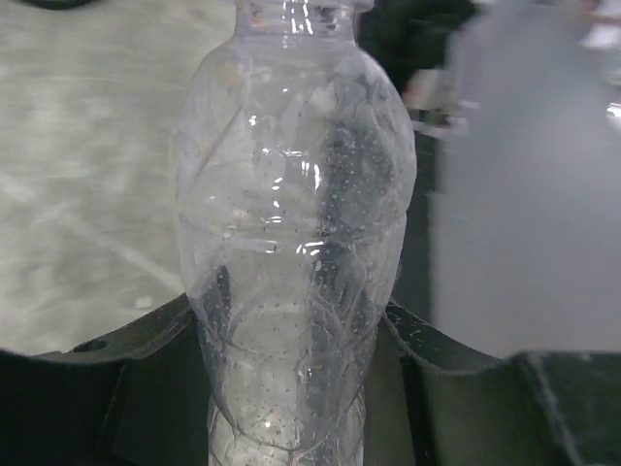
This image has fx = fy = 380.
1. Okay, point (528,266) versus point (393,315): which one's closer to the camera?
point (393,315)
2. If you stretched a string from point (452,272) straight to point (298,437), how long would it be? A rough figure will do.
around 33cm
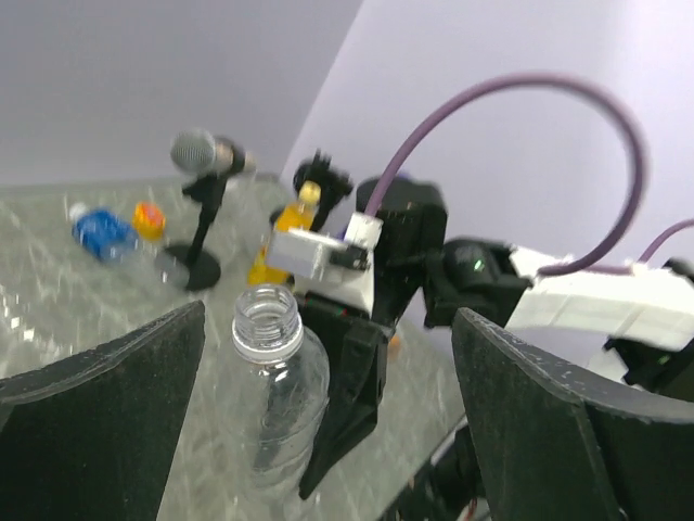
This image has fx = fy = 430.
3. Okay, point (95,79) versus point (309,113): which one's closer to the camera?
point (95,79)
4. If you stretched a string from point (309,113) straight to point (95,79), how long would it be? A rough figure will do.
around 48cm
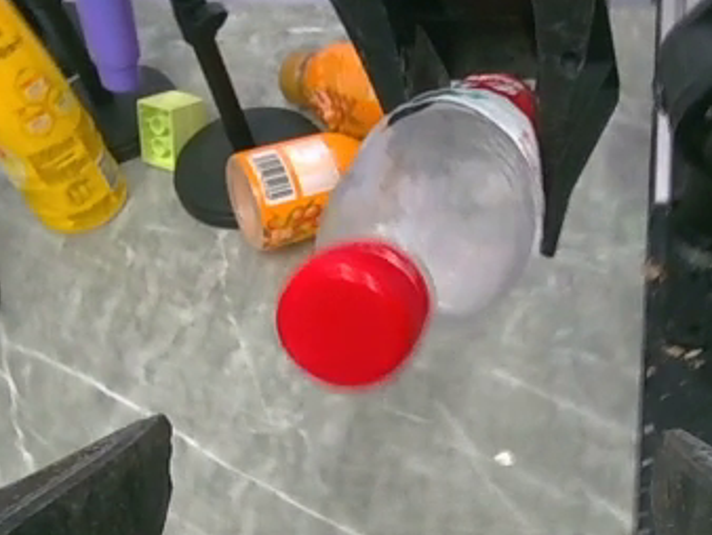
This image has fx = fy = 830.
5. Okay, point (382,363) versus point (241,171): which one's closer to the camera?
point (382,363)
6. If you stretched a string from point (691,253) straight to point (199,464), how long would it be? A rough figure will do.
around 32cm
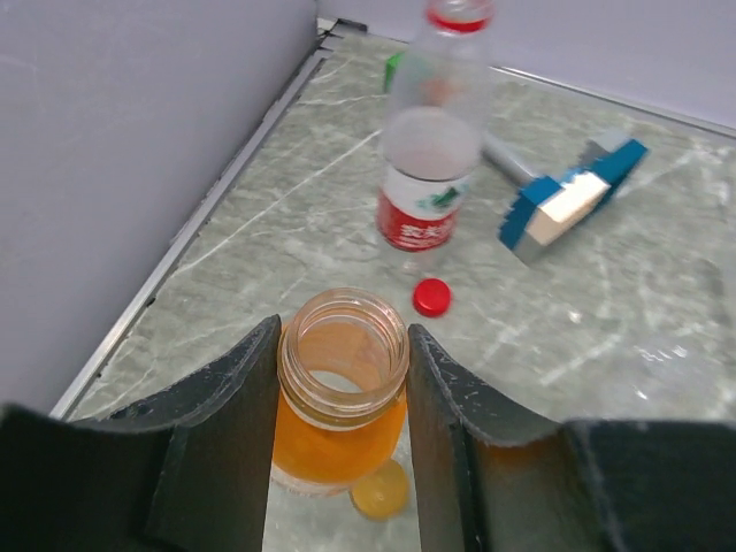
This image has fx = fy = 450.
7. Okay, point (296,459) versus point (597,132): which one's closer to the camera?
point (296,459)
8. If you stretched a string from point (296,459) straight to point (255,308), how long would it be? A rough figure will do.
around 24cm
